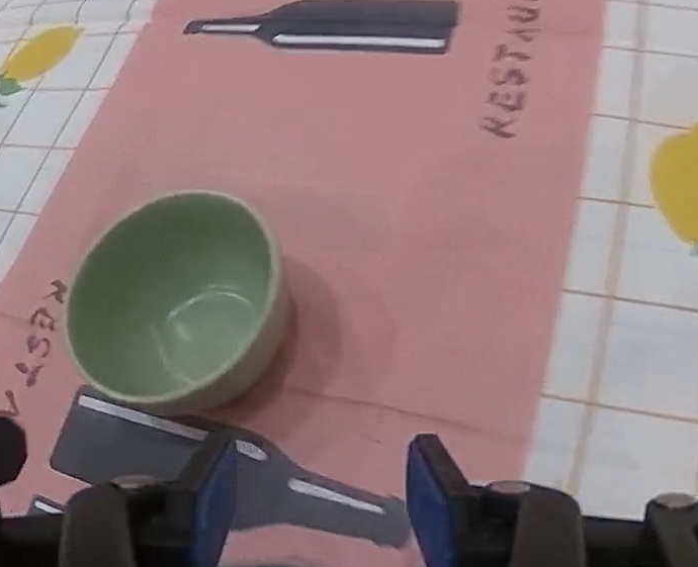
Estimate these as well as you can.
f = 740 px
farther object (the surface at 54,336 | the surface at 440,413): The surface at 54,336.
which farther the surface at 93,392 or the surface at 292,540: The surface at 93,392.
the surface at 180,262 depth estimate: 33.0 centimeters.
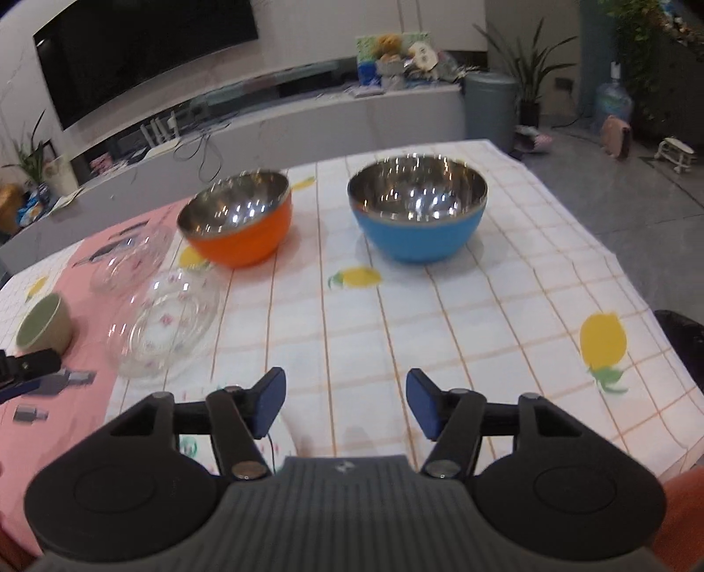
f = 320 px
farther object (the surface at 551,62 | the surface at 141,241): The surface at 551,62.
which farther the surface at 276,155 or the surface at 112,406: The surface at 276,155.
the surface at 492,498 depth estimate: 4.5 centimeters.
